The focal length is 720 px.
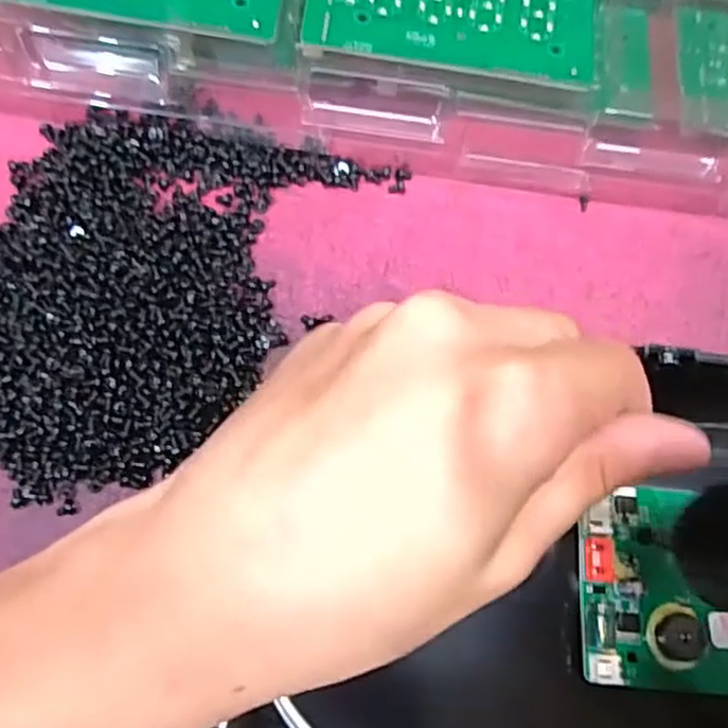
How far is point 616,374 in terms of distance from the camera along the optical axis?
155 millimetres

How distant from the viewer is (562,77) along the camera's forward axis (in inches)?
10.35

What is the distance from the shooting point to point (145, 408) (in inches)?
9.12

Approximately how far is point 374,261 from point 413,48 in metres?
0.08

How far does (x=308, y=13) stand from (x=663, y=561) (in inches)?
8.71

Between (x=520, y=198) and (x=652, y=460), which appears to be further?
(x=520, y=198)

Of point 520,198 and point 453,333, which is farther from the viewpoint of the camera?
point 520,198

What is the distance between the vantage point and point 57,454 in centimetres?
22.5

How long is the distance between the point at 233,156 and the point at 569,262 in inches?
5.13

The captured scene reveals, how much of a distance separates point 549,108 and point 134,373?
0.17 m

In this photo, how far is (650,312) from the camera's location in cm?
26.6

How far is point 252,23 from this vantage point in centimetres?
25.5

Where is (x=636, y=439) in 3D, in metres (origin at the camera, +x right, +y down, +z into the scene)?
(0.062, 0.017, 0.169)

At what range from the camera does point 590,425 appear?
14.8 cm

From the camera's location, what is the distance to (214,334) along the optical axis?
239mm

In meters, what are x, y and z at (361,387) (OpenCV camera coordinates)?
(-0.001, 0.005, 0.145)

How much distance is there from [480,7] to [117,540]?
227 mm

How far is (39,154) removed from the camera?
25.8cm

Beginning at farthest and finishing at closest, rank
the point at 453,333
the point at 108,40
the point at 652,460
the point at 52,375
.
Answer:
1. the point at 108,40
2. the point at 52,375
3. the point at 652,460
4. the point at 453,333

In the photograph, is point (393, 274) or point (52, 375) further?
point (393, 274)

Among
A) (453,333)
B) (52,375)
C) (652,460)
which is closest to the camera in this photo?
(453,333)

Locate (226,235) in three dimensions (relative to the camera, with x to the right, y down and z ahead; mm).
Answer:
(-50, -46, 255)

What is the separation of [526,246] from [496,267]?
1.5cm
